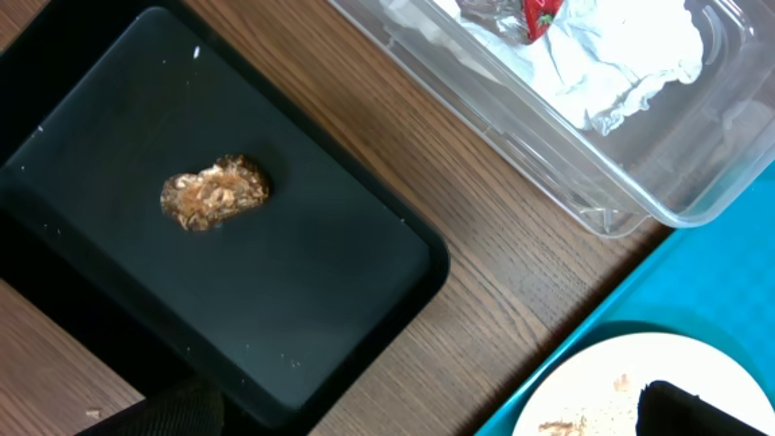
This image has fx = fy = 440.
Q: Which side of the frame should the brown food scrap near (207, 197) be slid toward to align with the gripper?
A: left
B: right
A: B
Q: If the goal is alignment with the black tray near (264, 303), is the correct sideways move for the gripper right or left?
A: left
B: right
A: A
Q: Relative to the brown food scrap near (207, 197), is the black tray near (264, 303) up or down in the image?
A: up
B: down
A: B
